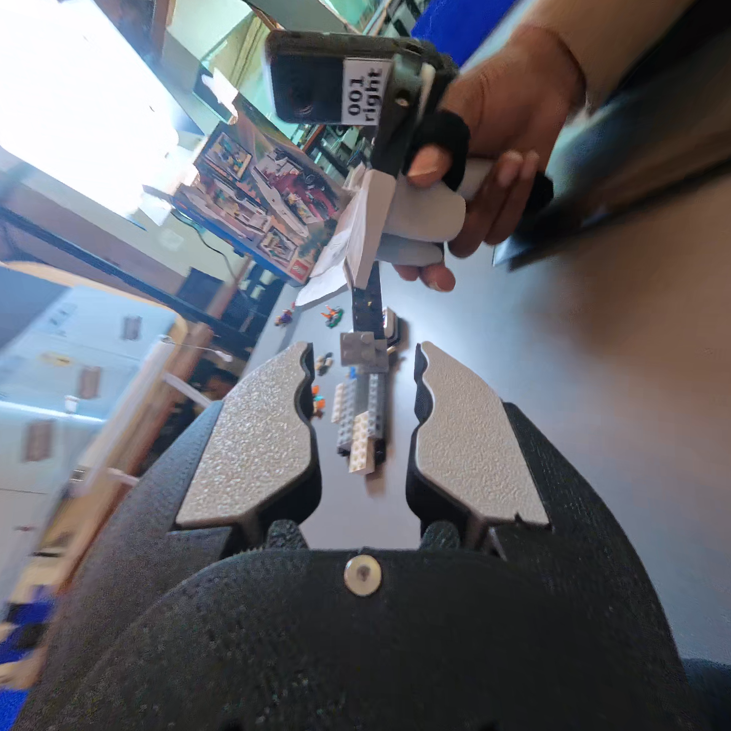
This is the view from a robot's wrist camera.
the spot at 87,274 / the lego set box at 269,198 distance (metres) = 3.238
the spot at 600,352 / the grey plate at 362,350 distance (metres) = 0.122
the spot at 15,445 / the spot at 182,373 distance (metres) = 1.332
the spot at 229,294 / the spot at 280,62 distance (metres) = 1.863
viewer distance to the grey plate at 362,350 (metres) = 0.148
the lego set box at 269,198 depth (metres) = 0.580
